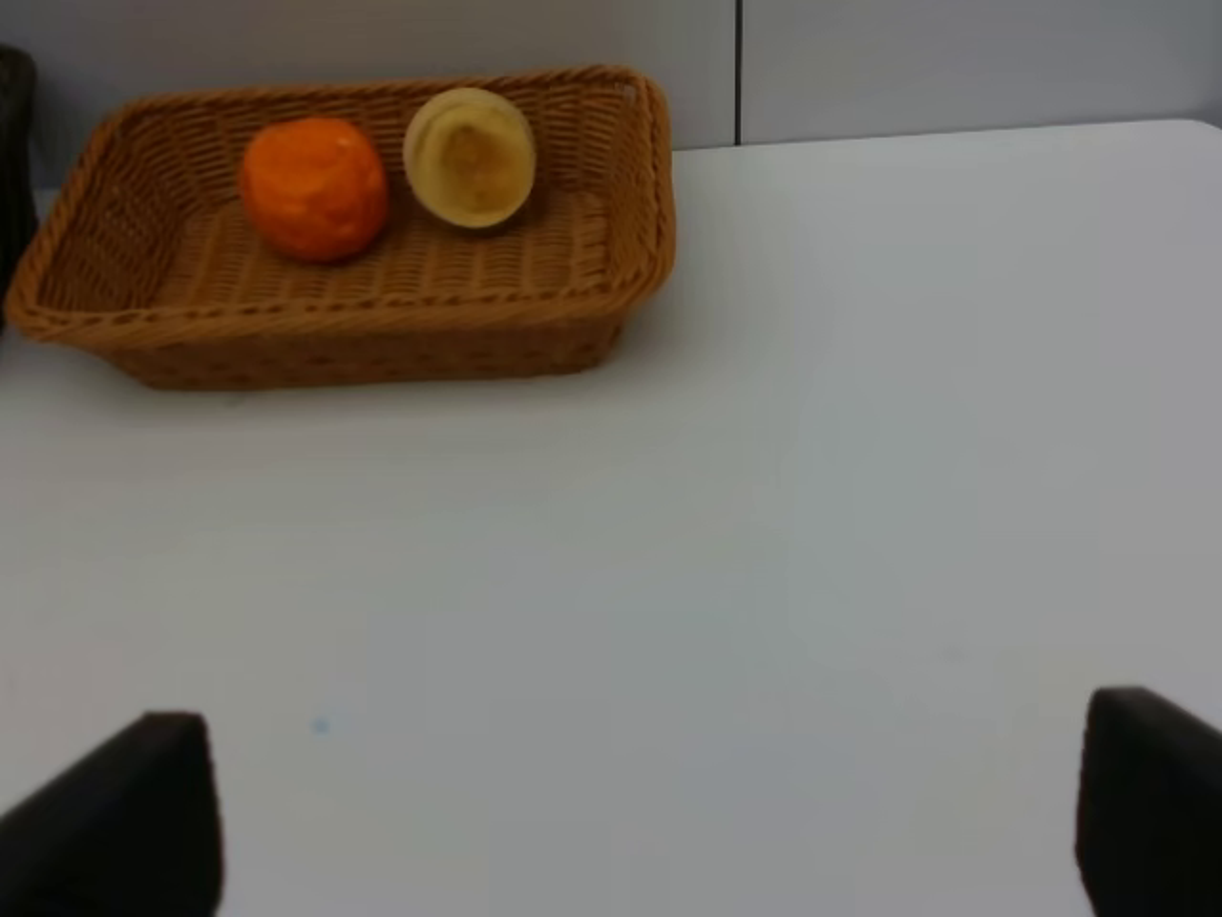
how far away is the tan basket at (146, 272) from the camera in this shot
About 580 mm from the camera.
How wide is the fruit at (316, 195), so I know how far to open the claw?
About 68 mm across.
Need depth of the fruit at (316, 195) from the camera.
It's about 547 mm away.
